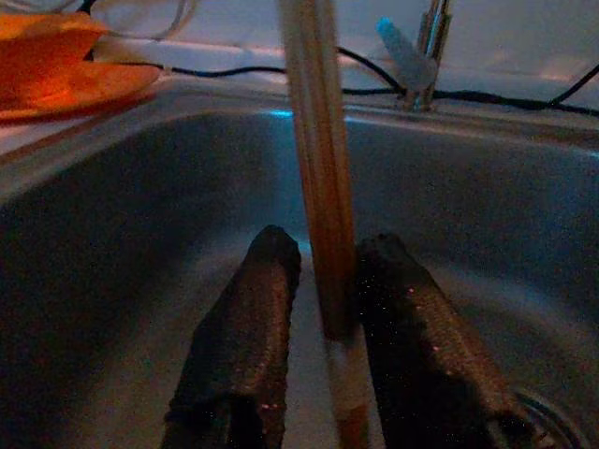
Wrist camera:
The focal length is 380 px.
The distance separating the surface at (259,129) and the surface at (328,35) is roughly 30 cm.
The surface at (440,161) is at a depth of 34 cm.
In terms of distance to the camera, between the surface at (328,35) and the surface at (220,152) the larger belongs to the surface at (220,152).
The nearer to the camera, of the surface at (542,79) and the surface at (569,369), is the surface at (569,369).
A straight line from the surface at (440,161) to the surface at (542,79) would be 15 cm long.
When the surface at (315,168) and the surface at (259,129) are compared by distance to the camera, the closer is the surface at (315,168).
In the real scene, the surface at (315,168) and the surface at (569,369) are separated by 36 cm, point to point.
